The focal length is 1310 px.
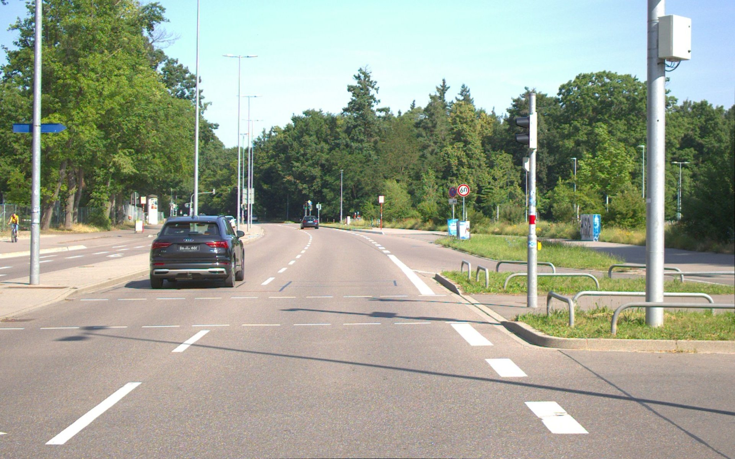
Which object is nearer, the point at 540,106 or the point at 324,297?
the point at 540,106

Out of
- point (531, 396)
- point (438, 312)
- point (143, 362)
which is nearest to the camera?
point (531, 396)

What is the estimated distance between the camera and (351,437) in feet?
29.4

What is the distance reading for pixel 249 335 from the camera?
16.6 m

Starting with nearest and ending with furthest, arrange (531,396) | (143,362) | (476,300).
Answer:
(531,396) < (143,362) < (476,300)

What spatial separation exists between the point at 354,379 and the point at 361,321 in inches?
270

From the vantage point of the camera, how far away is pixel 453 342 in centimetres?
1527

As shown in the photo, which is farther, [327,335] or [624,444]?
[327,335]

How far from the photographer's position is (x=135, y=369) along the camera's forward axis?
42.1 feet

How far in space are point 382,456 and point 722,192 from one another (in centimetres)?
4504

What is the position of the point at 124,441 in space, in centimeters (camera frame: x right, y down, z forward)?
(-159, 143, 870)

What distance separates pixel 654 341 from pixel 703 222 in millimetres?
41521

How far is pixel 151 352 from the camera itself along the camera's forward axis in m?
14.5

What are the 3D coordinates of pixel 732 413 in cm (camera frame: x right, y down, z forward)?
(280, 143, 1000)

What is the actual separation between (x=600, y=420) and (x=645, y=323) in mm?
7110

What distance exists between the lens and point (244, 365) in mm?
13047

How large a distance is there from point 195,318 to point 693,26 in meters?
8.41

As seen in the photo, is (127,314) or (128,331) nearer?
(128,331)

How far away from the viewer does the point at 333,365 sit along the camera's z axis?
13091 mm

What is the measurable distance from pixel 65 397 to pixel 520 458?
445 cm

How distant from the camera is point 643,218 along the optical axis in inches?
2795

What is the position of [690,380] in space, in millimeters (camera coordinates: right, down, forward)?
(2933, 1396, 11836)

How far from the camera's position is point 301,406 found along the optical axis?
1028cm
